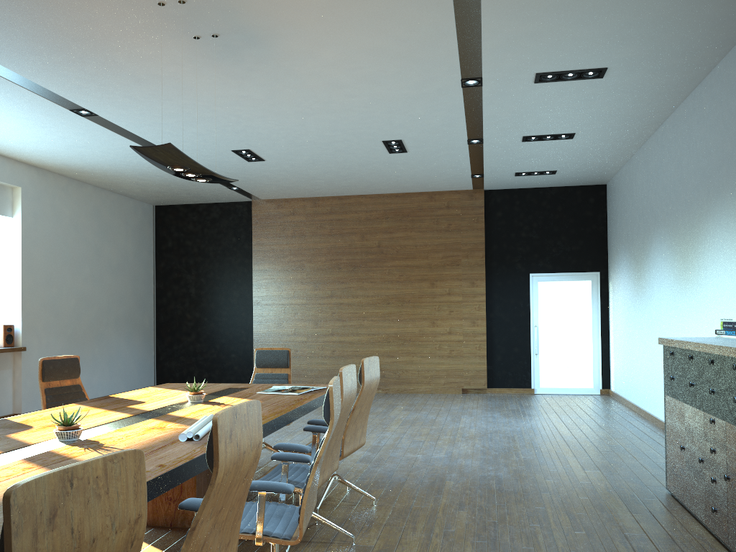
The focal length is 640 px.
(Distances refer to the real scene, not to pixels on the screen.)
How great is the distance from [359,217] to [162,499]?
8.22 meters

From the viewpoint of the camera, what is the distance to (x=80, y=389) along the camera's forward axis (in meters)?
5.61

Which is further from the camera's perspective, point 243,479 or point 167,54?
point 167,54

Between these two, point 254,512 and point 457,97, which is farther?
point 457,97

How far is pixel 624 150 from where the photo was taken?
8936 mm

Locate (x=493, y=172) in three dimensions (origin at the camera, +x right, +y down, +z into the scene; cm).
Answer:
(201, -213, 1019)

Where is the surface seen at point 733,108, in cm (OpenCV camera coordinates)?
(316, -171, 551)

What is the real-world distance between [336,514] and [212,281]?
8678 mm

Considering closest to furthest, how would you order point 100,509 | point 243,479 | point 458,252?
point 100,509 < point 243,479 < point 458,252

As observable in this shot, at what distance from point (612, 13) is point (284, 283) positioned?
8.32 metres

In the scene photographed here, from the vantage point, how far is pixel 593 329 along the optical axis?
11253mm

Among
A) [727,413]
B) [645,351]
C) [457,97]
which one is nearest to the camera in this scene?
[727,413]

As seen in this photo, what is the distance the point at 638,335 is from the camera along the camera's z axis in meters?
9.07

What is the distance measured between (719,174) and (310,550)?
193 inches

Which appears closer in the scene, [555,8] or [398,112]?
[555,8]

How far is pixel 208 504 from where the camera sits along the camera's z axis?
82.5 inches

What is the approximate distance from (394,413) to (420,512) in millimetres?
4692

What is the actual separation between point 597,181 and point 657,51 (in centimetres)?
564

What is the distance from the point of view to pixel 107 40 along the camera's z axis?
5.21 metres

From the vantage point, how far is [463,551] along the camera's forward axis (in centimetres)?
386

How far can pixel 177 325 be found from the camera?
12.7 m

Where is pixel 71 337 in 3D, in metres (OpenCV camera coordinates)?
(-4.76, 0.51, 10.23)

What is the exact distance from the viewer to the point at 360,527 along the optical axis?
4331mm
